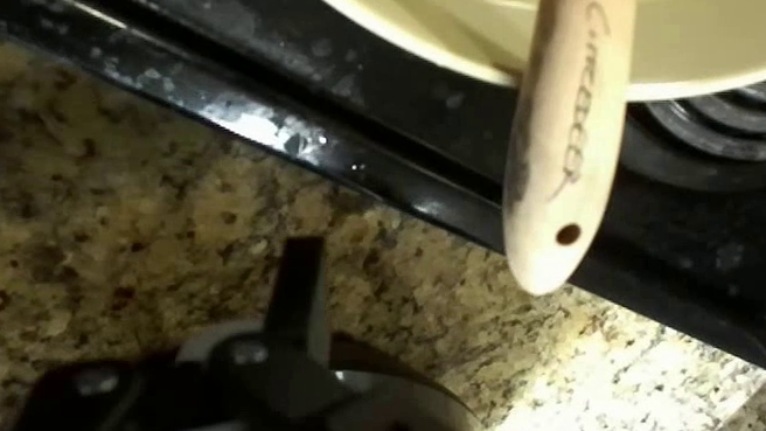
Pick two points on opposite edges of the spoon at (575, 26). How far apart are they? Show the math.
Real span ~ 1.9 cm
Edges: (536, 20), (632, 35)
Span in the image = sqrt((632 - 536)**2 + (35 - 20)**2) = 97 px
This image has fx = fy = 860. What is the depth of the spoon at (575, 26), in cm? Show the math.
Distance = focal length * real span / span in the image = 860 * 1.9 / 97 = 16.8 cm
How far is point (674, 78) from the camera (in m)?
0.203
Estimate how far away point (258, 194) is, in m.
0.328
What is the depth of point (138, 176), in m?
0.305
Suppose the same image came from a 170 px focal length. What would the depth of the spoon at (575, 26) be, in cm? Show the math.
Distance = focal length * real span / span in the image = 170 * 1.9 / 97 = 3.3 cm
